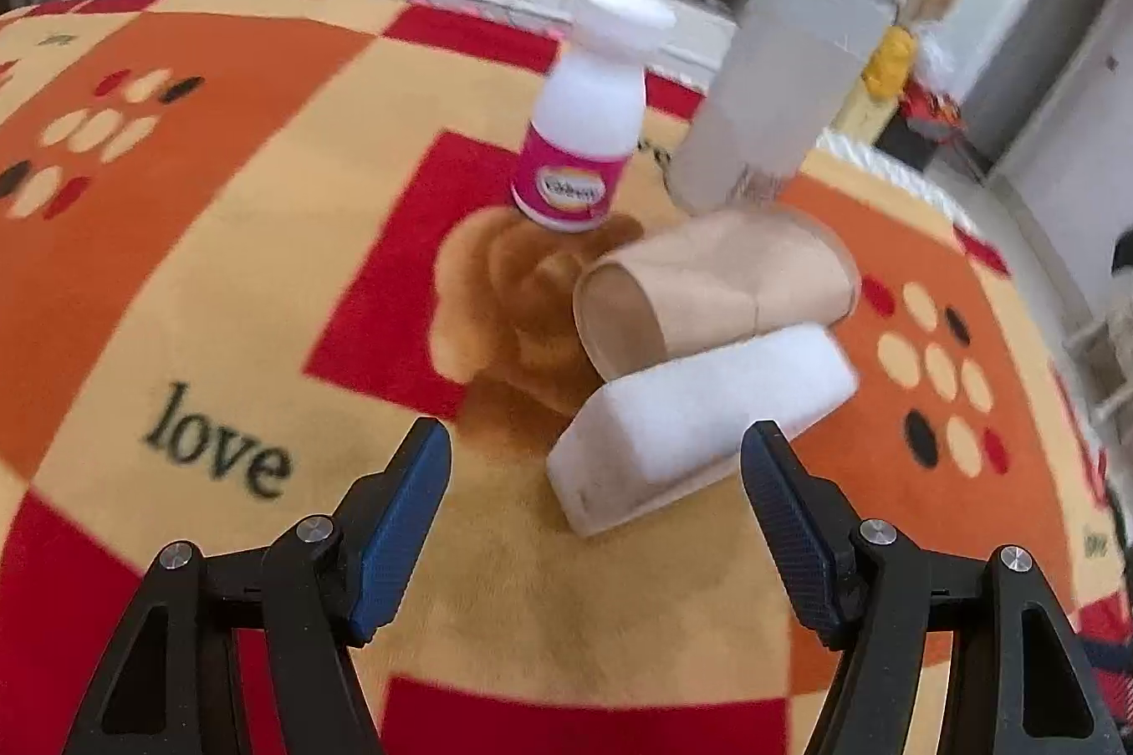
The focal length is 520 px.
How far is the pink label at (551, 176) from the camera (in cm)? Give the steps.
Real size ≈ 4.4 cm
Edges: (517, 166), (612, 194)
Size in the image = sqrt((612 - 517)^2 + (194 - 166)^2) = 99 px
Depth = focal length * real size / size in the image = 520 * 4.4 / 99 = 23.1 cm
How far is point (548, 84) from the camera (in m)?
0.199
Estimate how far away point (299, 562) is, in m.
0.063
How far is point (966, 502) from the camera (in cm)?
20.1
